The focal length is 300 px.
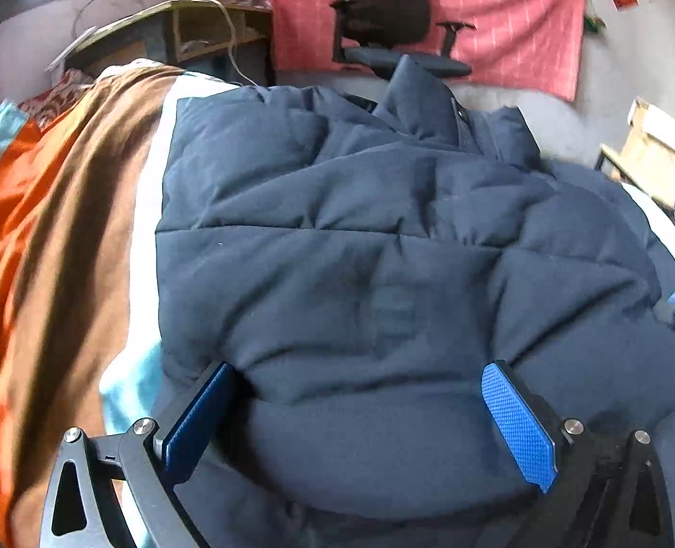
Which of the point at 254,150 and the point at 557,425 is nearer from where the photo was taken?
the point at 557,425

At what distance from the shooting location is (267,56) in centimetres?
117.5

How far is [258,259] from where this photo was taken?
112 mm

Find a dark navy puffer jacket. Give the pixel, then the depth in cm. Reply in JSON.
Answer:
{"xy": [377, 263], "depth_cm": 11.4}

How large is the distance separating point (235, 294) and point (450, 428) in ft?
0.315

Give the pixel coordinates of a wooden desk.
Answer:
(187, 34)

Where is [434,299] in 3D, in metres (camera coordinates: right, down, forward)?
(0.037, 0.010, 0.109)

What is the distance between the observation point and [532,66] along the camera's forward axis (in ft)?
3.623

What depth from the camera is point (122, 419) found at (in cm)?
11.7

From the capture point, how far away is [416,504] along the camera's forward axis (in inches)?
3.02

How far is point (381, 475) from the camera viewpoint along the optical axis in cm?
8.4

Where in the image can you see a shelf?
(650, 153)

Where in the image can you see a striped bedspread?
(53, 253)

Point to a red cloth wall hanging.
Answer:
[511,19]

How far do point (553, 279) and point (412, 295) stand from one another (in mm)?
67

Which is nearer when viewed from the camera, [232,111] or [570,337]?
[570,337]

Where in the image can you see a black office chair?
[387, 19]

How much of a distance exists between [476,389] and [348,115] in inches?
7.87

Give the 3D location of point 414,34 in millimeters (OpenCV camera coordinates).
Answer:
(346, -1146, 1013)

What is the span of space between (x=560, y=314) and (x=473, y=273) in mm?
45

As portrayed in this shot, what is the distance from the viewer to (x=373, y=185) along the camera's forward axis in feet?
0.410

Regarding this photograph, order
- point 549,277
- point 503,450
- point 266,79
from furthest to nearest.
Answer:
point 266,79, point 549,277, point 503,450

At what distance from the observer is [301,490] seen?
0.086 meters
